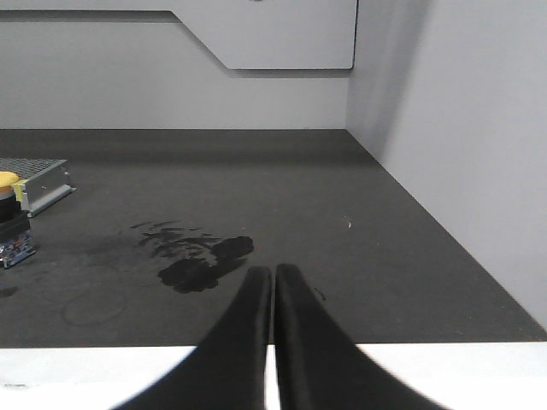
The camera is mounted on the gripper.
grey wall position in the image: [461, 145]
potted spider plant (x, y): not in the image
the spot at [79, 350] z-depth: 24.0 cm
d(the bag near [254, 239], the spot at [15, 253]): not in view
